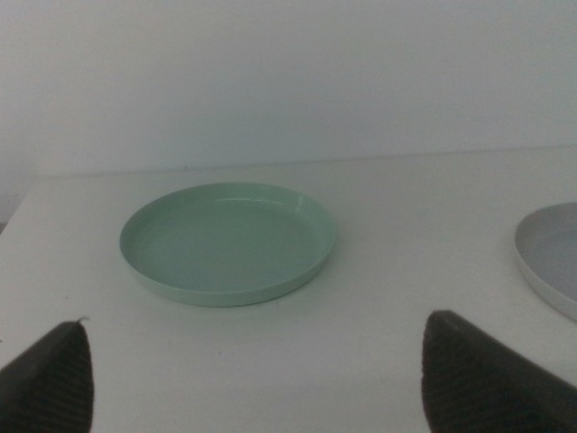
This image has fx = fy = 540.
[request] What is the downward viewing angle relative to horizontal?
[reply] 29 deg
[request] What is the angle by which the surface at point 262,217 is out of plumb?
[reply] 88 deg
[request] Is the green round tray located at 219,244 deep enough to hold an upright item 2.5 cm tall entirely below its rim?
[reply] no
